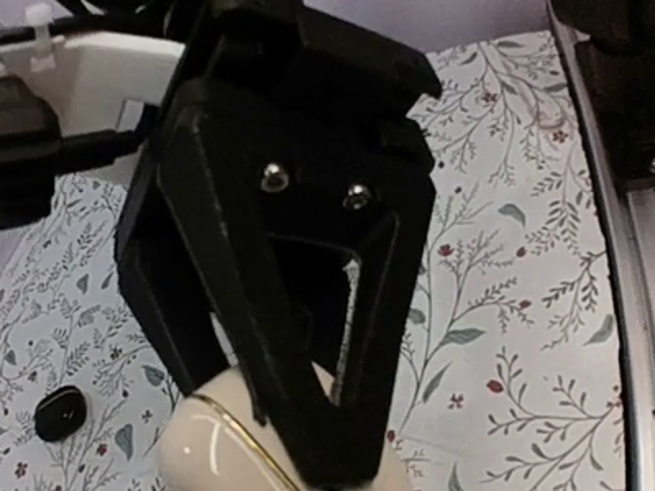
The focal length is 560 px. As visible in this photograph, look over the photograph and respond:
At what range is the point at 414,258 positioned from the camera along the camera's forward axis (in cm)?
13.1

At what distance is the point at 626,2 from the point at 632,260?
17.0 cm

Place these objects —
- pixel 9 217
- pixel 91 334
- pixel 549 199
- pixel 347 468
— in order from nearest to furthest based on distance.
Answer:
pixel 347 468
pixel 9 217
pixel 549 199
pixel 91 334

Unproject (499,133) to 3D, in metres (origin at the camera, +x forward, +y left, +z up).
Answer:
(0.466, -0.150, 0.096)

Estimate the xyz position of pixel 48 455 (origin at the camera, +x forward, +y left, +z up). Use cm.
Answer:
(42.0, 23.9, -18.3)

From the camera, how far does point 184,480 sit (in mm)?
97

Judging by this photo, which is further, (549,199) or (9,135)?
(549,199)

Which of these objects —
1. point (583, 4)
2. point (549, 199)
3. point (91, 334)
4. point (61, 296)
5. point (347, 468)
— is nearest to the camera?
point (347, 468)

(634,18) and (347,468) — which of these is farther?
(634,18)

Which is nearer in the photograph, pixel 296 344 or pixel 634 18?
pixel 296 344

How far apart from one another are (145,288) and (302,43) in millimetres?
75

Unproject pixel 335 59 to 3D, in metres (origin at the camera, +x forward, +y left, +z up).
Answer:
(0.123, -0.002, 0.042)

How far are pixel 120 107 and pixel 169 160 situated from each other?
3.2 cm

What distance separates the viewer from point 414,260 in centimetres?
13.1

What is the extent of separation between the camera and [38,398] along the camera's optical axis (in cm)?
47.4

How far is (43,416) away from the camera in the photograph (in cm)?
42.3

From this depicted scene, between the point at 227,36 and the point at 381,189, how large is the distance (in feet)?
0.165

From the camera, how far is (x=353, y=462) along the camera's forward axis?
0.099m

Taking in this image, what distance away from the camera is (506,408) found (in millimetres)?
312

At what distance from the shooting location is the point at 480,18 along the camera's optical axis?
0.611 m

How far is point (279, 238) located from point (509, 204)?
1.058ft

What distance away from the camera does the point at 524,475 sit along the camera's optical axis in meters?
0.282

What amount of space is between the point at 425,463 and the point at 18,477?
0.359 meters
